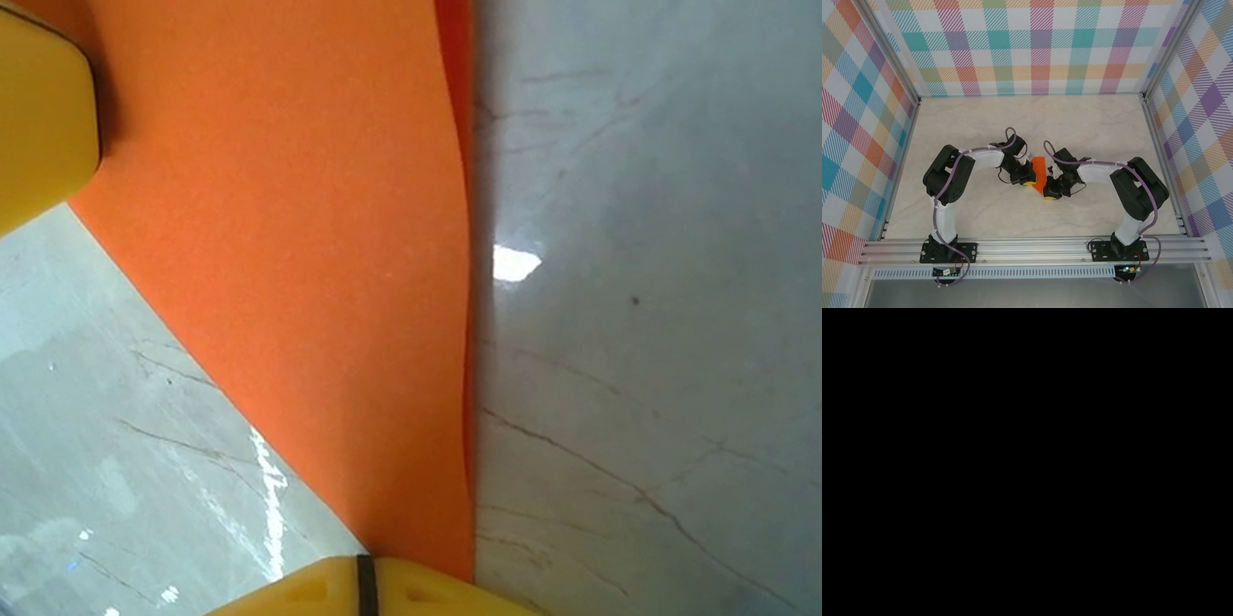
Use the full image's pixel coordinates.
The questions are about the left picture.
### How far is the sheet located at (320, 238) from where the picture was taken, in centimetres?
6.6cm

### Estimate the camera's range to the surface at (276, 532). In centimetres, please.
10.2cm

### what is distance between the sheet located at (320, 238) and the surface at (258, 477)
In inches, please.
1.9in

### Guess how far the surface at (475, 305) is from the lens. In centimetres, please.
6.2cm

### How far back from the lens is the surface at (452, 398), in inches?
2.6in

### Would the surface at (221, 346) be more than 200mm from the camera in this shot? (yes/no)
no

